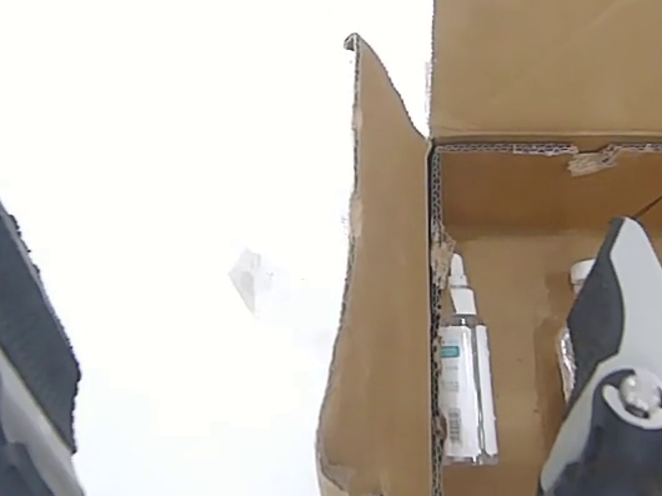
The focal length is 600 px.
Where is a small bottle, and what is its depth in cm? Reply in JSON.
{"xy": [466, 379], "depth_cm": 39.2}
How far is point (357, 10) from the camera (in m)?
0.530
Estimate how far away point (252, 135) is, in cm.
50.7
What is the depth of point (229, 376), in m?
0.451
